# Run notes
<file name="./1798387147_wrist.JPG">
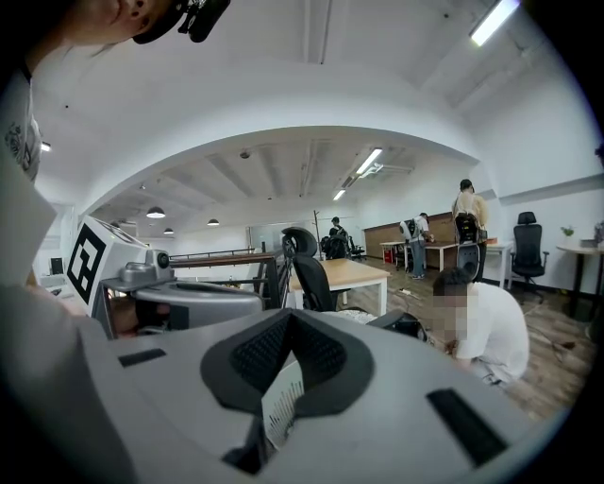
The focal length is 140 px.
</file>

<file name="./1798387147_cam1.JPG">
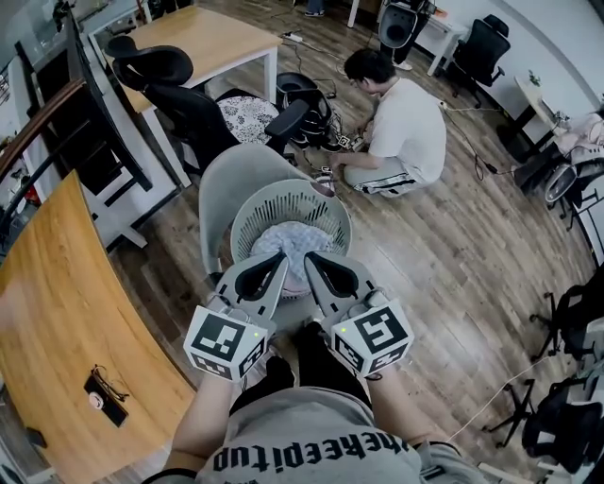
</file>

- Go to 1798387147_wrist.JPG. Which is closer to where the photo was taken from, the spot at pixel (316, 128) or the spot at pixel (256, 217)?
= spot at pixel (316, 128)
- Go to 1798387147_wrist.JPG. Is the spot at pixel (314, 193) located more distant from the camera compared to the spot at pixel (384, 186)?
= yes
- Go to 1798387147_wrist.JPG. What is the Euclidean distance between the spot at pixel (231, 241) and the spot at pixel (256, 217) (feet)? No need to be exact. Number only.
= 4
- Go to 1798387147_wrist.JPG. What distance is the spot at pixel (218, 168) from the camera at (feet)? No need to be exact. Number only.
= 11
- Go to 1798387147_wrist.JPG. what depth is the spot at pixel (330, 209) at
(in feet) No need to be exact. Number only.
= 17
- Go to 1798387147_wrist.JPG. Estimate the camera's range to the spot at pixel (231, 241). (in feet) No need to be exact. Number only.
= 17
